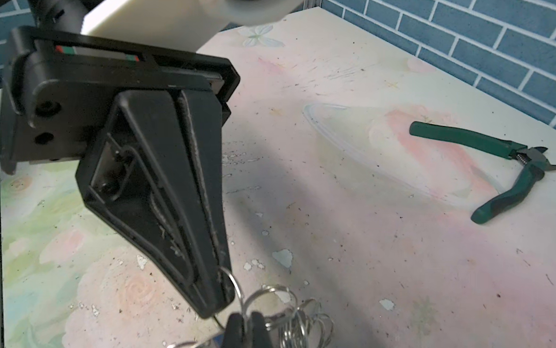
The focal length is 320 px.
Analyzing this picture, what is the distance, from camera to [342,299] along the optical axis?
0.315m

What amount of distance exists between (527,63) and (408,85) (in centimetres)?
16.9

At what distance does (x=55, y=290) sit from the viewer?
0.948ft

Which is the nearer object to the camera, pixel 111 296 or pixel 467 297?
pixel 111 296

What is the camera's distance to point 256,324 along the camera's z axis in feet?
0.291

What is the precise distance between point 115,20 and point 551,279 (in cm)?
43.0

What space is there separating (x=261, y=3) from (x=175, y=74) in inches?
2.02

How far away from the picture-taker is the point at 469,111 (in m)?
0.529

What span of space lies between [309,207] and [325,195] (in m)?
0.027

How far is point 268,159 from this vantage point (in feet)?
1.396

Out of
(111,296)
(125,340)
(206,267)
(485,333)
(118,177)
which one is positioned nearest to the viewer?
(206,267)

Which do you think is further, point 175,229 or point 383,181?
point 383,181

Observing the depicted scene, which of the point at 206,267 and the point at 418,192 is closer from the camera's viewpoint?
the point at 206,267

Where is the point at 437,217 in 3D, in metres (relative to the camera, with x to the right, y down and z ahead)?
(0.176, 0.043, 0.388)

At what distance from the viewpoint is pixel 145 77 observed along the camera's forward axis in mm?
117

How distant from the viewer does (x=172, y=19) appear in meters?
0.116

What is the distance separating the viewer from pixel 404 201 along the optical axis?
399mm

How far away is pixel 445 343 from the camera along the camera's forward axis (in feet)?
0.985

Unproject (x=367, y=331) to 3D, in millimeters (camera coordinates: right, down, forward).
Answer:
(75, 126, 299)

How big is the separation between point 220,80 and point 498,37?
57.6 cm

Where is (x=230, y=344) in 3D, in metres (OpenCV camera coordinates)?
(-0.012, 0.039, 0.081)

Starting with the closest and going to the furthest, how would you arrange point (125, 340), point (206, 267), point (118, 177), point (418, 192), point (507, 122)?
1. point (206, 267)
2. point (118, 177)
3. point (125, 340)
4. point (418, 192)
5. point (507, 122)

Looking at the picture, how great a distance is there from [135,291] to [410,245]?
0.280 m
